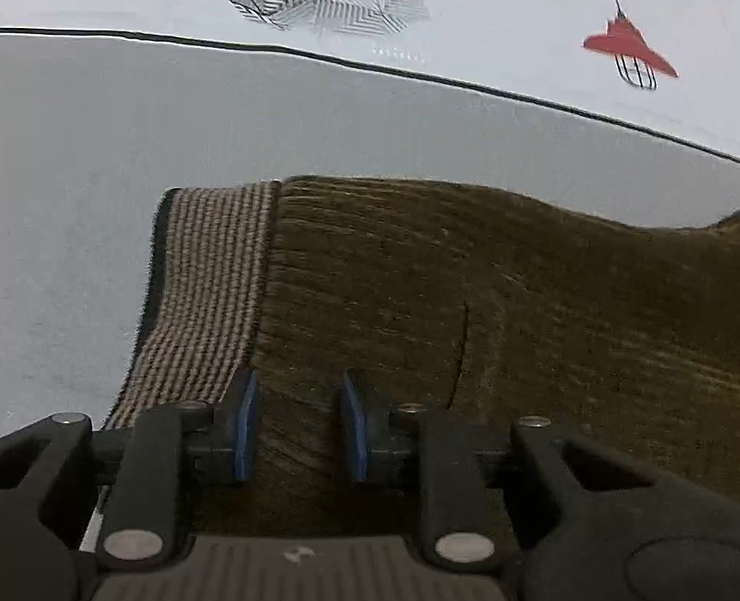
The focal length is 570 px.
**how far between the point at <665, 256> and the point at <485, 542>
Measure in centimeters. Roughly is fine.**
about 16 centimeters

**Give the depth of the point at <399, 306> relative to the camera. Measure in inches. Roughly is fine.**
about 7 inches

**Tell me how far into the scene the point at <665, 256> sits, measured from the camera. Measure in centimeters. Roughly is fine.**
about 18 centimeters

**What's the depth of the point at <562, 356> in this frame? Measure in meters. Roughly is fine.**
about 0.18 meters

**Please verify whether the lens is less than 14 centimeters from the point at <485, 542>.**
yep

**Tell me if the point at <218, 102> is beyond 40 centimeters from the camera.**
nope

